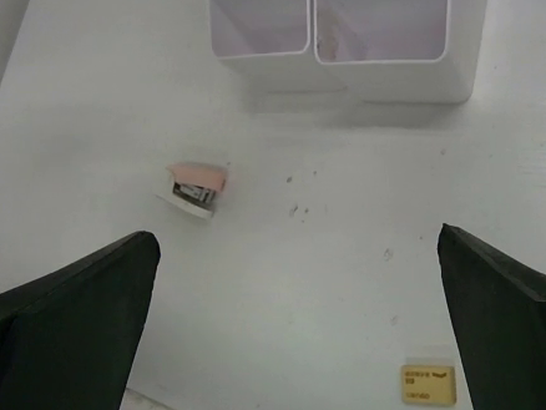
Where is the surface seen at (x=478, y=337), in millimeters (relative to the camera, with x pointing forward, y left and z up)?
(113, -48, -31)

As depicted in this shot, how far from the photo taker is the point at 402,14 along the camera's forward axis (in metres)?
0.326

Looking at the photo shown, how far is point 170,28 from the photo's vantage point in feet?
1.785

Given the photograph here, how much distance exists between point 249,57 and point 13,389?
32.2 cm

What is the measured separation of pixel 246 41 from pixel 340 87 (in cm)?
9.5

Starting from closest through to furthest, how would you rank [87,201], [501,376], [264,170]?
1. [501,376]
2. [264,170]
3. [87,201]

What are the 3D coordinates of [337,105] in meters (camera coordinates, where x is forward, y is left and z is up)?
(0.401, -0.053, 0.083)

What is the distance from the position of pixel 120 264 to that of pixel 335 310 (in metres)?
0.260

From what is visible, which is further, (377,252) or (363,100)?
(363,100)

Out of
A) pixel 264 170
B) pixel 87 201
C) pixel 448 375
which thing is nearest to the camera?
pixel 448 375

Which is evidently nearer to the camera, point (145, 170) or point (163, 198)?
point (163, 198)

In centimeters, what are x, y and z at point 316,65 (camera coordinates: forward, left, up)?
(36.1, -3.2, 10.4)

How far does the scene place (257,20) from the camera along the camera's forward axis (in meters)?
0.402

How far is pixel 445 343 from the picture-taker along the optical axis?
0.317m

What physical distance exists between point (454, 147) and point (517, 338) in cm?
27.1

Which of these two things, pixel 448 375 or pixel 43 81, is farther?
pixel 43 81

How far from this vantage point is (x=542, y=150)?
1.004ft

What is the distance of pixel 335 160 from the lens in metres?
0.391

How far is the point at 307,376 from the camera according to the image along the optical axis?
366 millimetres

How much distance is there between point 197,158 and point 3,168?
0.338 metres

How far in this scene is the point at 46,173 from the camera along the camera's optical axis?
61.0cm

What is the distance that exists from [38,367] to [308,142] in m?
0.336

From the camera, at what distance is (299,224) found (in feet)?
1.303
